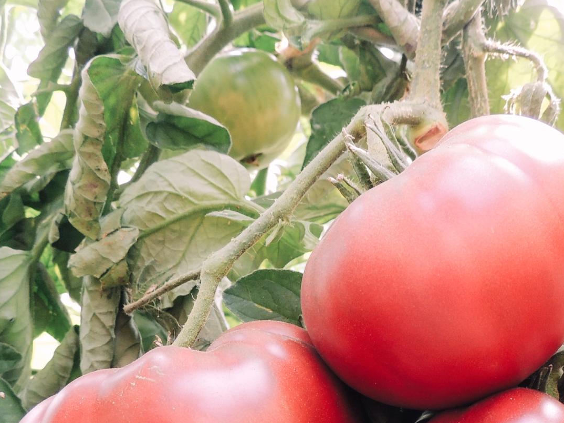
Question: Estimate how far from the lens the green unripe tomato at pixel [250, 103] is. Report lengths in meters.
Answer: 0.509

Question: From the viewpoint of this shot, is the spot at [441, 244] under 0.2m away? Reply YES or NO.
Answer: NO

